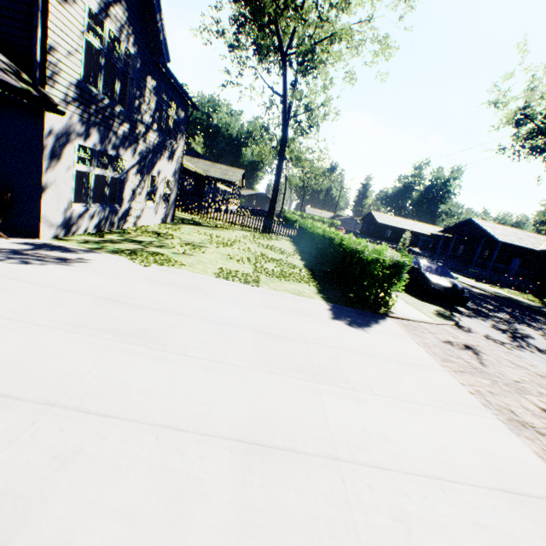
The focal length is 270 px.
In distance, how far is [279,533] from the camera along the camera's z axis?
2006 mm

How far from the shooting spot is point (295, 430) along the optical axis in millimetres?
2996

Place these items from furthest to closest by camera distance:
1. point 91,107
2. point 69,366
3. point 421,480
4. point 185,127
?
1. point 185,127
2. point 91,107
3. point 69,366
4. point 421,480

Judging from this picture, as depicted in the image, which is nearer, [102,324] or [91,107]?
[102,324]

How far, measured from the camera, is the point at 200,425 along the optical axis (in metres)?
2.77

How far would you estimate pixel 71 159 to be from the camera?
25.8 ft

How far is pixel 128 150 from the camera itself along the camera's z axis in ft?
34.9

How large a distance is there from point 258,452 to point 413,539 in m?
1.39

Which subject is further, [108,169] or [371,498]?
[108,169]

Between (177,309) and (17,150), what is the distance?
6.20m

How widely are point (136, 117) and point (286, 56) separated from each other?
14637 mm

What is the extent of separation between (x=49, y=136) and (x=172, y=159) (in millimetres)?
8600

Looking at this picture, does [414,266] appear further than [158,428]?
Yes

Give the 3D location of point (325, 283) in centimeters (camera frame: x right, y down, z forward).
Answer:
(200, 41, 1042)

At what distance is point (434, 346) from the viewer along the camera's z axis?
6496 mm

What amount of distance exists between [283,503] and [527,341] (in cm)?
1070

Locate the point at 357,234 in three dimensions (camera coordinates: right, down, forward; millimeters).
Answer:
(18757, -8665, 60938)

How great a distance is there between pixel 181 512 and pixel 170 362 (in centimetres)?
187

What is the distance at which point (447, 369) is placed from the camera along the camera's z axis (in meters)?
5.45

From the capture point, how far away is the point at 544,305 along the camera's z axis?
1961 centimetres

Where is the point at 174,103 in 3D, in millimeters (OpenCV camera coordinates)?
(-4997, -8587, 13844)

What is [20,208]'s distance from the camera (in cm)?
723

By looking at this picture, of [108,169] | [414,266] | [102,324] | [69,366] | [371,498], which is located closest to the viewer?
[371,498]
